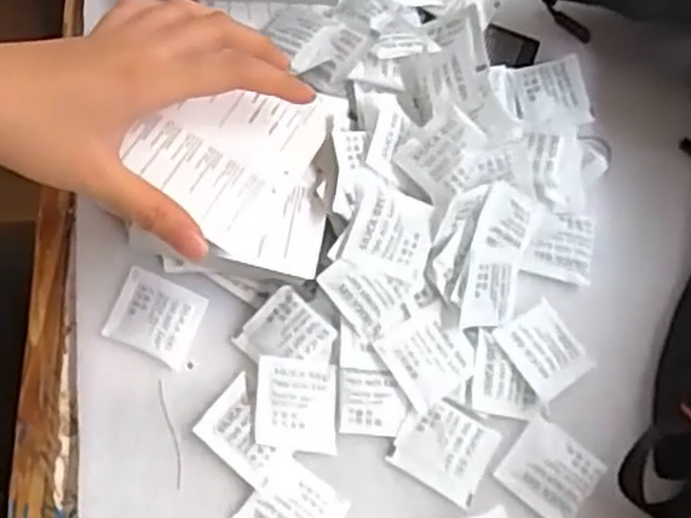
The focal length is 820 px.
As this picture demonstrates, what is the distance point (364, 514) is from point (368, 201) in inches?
5.83

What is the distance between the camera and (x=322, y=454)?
1.335ft

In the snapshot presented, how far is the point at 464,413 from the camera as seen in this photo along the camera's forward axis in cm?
42.7

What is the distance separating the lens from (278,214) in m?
0.397

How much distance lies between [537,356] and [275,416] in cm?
13.7

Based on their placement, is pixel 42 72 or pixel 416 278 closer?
pixel 42 72

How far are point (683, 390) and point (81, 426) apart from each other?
290 millimetres

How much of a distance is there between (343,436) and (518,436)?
0.282 ft

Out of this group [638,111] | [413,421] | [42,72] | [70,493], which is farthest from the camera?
[638,111]

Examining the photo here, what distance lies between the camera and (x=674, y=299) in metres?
0.488

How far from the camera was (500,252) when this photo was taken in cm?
44.0

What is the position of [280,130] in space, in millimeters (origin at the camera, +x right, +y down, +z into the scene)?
(-33, -64, 407)

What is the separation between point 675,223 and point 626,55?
10.7 cm

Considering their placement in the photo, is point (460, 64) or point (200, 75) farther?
point (460, 64)

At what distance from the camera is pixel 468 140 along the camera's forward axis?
42.5cm

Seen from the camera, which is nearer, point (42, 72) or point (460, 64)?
point (42, 72)

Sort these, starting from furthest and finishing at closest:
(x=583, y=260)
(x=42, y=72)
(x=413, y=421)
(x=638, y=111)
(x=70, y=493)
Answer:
(x=638, y=111) > (x=583, y=260) > (x=413, y=421) > (x=70, y=493) > (x=42, y=72)

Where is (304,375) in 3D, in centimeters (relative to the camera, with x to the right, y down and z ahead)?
(-2.2, 5.7, 41.2)

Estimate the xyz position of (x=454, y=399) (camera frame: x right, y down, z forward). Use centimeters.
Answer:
(4.9, 6.8, 42.7)

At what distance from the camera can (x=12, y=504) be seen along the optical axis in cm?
37.3

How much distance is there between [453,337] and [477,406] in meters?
0.035

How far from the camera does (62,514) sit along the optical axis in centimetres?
37.5

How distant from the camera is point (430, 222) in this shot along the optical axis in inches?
16.59
